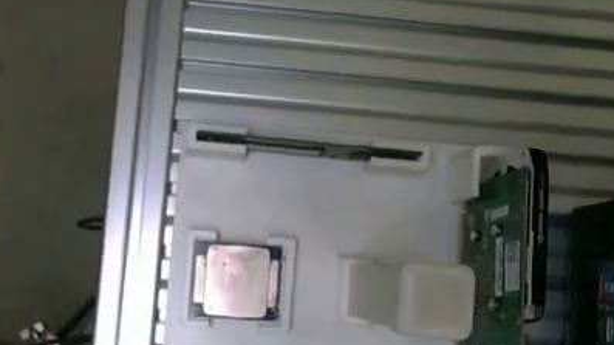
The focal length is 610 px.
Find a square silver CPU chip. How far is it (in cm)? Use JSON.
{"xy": [237, 276], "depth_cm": 35.6}
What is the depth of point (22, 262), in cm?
122.1
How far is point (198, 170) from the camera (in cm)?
37.3
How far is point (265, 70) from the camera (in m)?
0.39
